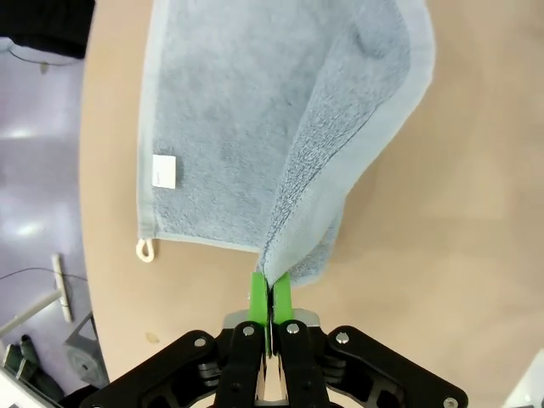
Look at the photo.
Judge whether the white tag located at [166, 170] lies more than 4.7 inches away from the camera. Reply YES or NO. YES
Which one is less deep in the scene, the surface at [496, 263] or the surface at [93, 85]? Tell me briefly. The surface at [496, 263], I think.
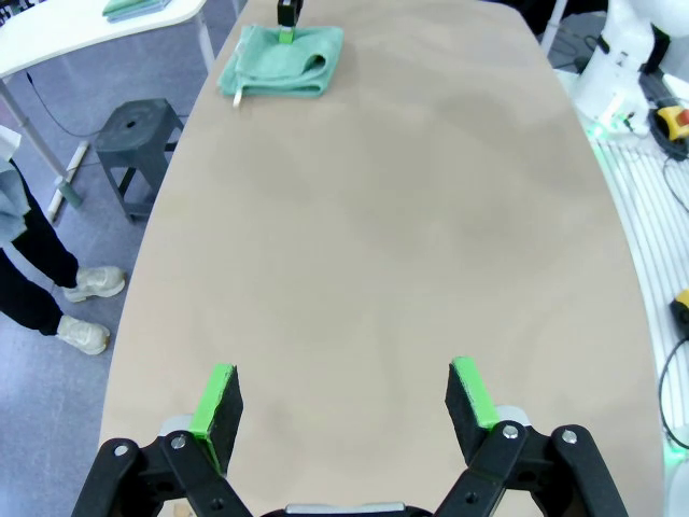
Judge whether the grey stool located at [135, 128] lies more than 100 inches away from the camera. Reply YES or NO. NO
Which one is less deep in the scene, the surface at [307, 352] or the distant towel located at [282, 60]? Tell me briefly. The surface at [307, 352], I think.
